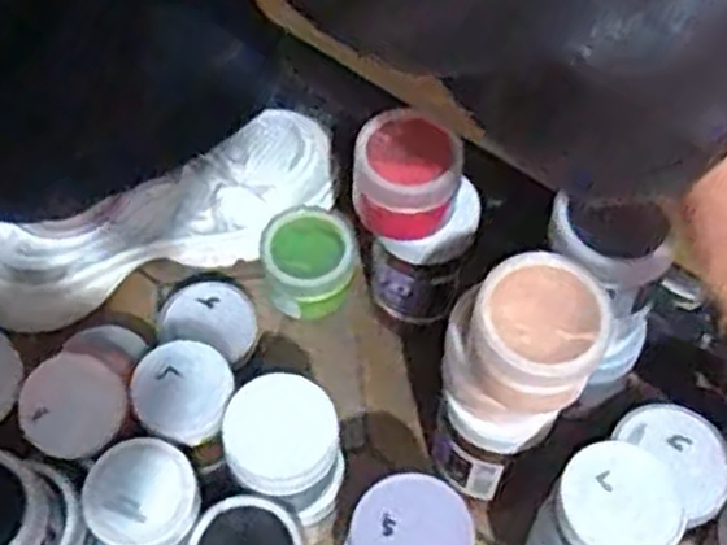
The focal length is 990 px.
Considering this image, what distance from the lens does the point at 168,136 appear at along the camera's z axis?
56.8cm

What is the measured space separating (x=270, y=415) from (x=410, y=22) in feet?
0.87

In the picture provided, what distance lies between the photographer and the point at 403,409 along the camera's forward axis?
642 millimetres

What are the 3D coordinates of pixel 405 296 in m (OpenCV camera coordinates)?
(0.026, 0.014, 0.618)

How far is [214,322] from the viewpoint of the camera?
614mm

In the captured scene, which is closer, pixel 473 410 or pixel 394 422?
pixel 473 410

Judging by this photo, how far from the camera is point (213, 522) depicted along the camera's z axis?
506mm

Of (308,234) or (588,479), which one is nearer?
(588,479)

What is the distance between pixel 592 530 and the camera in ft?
1.46

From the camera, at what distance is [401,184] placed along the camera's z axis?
0.54 metres

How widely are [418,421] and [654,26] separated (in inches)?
15.66

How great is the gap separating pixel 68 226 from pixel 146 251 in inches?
2.69

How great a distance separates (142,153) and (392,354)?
0.21 m

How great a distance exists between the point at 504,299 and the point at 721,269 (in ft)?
0.39

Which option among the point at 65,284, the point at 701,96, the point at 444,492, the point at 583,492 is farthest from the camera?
the point at 65,284

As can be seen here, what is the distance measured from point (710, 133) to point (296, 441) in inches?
11.42

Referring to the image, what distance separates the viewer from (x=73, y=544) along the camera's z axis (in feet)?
1.66

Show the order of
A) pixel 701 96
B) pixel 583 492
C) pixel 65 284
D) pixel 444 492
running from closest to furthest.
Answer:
pixel 701 96
pixel 583 492
pixel 444 492
pixel 65 284

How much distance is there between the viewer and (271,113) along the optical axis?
0.69 meters

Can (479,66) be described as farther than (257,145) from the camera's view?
No

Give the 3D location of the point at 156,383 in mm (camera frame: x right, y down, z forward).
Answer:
(-112, 60, 537)

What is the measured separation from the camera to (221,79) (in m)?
0.55

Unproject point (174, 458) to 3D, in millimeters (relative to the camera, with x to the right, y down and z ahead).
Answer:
(-96, 94, 506)
